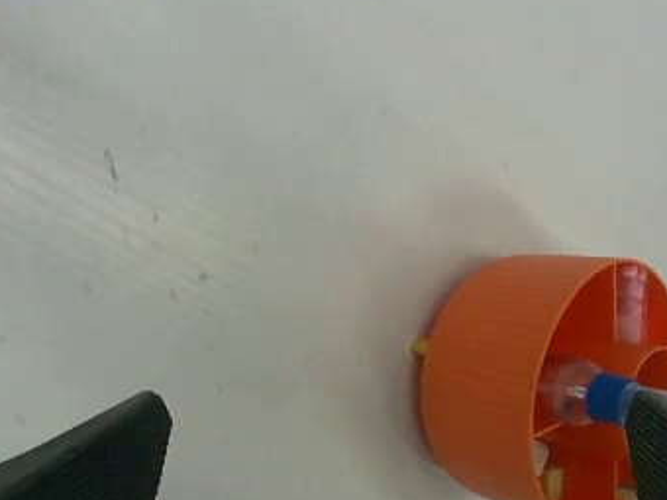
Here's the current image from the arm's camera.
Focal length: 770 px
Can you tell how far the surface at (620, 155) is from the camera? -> about 546 mm
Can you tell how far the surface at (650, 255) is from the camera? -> about 581 mm
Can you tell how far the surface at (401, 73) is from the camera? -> about 410 mm
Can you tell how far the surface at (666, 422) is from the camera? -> about 122 mm
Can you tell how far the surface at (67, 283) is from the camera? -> about 309 mm
